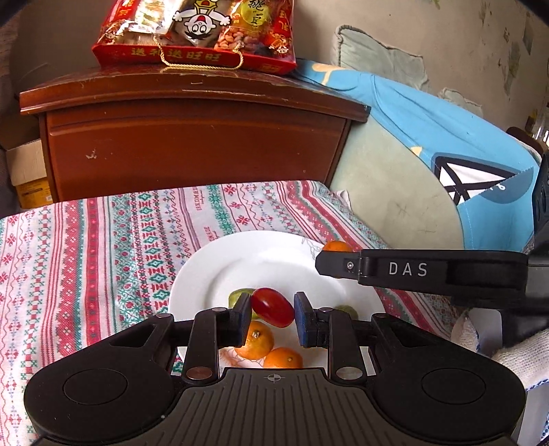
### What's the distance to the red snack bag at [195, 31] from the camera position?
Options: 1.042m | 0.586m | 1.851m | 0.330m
0.330m

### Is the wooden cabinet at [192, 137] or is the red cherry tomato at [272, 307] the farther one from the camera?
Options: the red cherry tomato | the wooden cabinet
the wooden cabinet

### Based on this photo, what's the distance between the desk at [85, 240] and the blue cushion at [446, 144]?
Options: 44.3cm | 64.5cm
44.3cm

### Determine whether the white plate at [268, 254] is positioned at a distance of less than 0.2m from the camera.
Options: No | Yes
No

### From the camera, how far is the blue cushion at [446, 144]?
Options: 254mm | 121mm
254mm

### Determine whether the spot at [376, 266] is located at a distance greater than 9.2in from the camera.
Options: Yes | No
No

